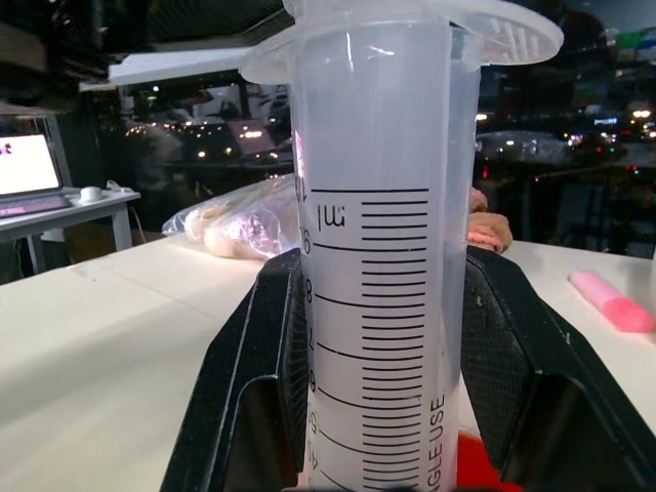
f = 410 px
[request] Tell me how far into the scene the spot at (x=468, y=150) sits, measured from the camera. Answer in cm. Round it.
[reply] It's 7 centimeters away.
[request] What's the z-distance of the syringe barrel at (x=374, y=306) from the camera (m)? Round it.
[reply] That's 0.07 meters.
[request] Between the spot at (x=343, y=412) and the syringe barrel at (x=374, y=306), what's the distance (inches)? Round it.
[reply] The distance is about 1 inch.
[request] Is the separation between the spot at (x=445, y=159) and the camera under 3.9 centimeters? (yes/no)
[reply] No.
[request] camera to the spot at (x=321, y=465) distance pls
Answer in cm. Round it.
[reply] Estimated at 9 centimeters.
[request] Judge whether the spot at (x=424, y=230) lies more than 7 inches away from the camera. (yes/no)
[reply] No.
